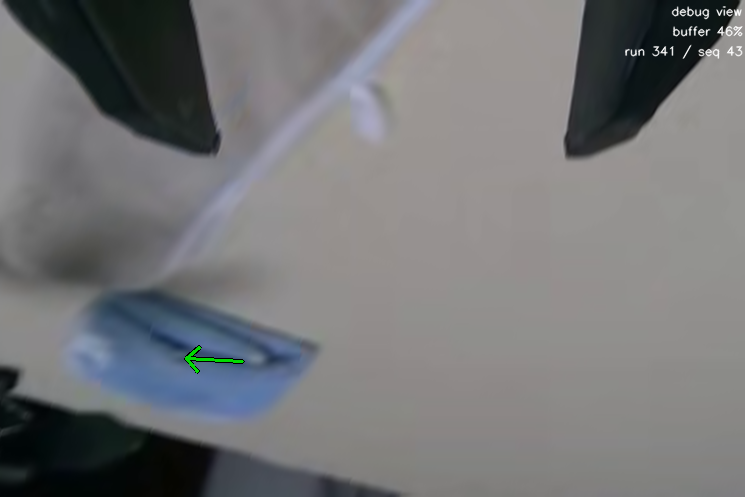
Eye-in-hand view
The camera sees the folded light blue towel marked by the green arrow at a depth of 0.501m.
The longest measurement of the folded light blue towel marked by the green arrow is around 0.172m.
